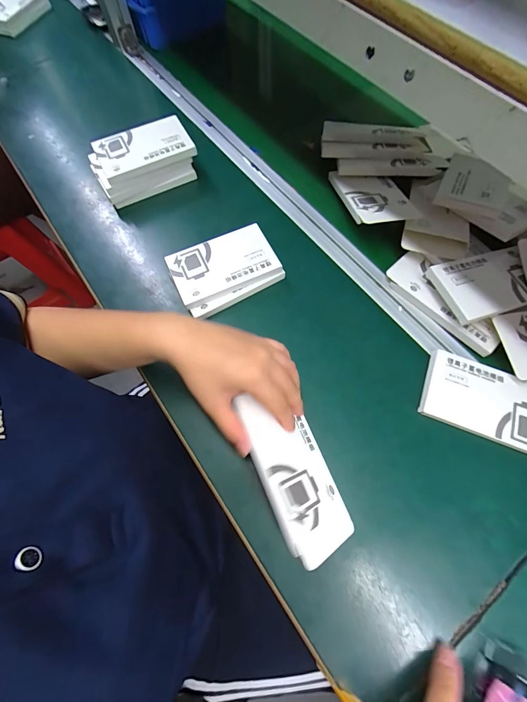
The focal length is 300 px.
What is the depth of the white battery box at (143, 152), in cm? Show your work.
Edge pixels: (91, 166), (187, 133)
Actual size ≈ 15.2 cm
Size in the image = √((187 - 91)² + (166 - 133)²) = 102 px
Distance = focal length · actual size / size in the image = 300 · 15.2 / 102 = 44.7 cm
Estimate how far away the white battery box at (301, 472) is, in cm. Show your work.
Edge pixels: (245, 395), (319, 567)
Actual size ≈ 18.3 cm
Size in the image = √((319 - 245)² + (567 - 395)²) = 187 px
Distance = focal length · actual size / size in the image = 300 · 18.3 / 187 = 29.4 cm
